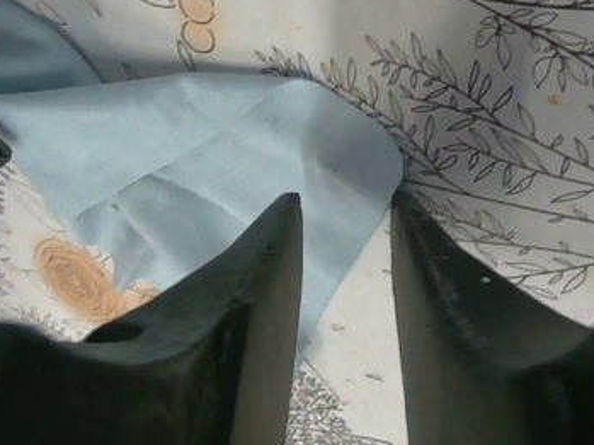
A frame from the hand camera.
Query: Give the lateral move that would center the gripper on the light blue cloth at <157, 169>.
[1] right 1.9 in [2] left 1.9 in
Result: [2]
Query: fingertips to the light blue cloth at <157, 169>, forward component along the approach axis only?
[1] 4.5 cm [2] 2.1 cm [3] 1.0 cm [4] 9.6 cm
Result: [2]
